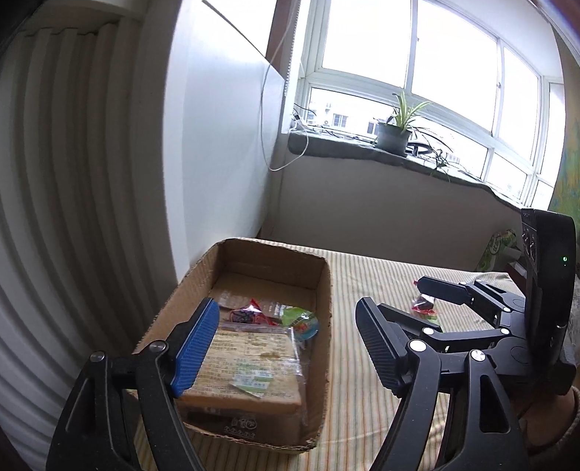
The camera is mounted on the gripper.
Q: Which one is more distant from the lens: the point at <98, 217> or the point at <345, 430>?
A: The point at <98, 217>.
Q: From the camera, how far is the point at <244, 406>? Round it.
A: ~14 cm.
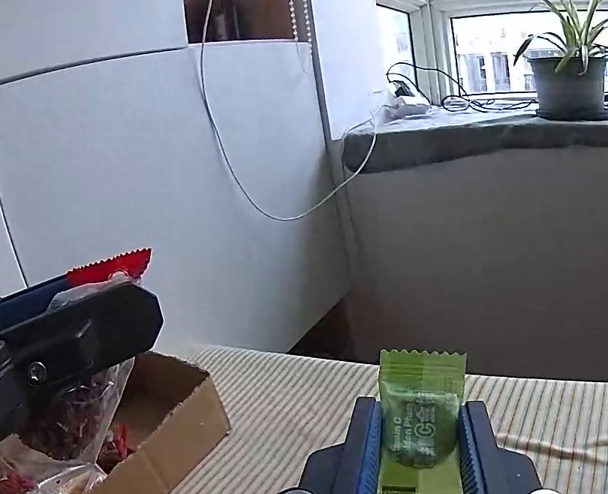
Q: Which one is more distant from the lens: the point at <526, 411> or the point at <468, 318>?
A: The point at <468, 318>.
Q: From the camera, how far is the point at <81, 189>? Round it.
A: ~47 cm.
